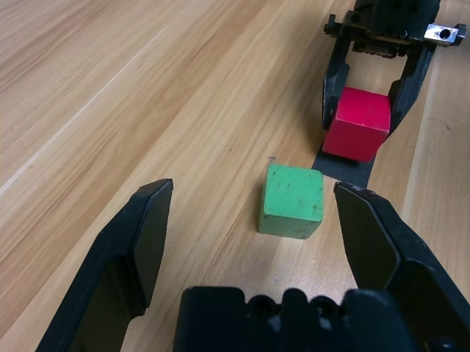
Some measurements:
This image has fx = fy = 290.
[INFO] the red block at (x=358, y=123) distance to camera: 21.3 centimeters
[INFO] the green block at (x=293, y=200) distance to camera: 19.6 centimeters
[INFO] the red block at (x=358, y=123) physical width: 4.2 centimeters
[INFO] the green block at (x=293, y=200) width: 4.1 centimeters
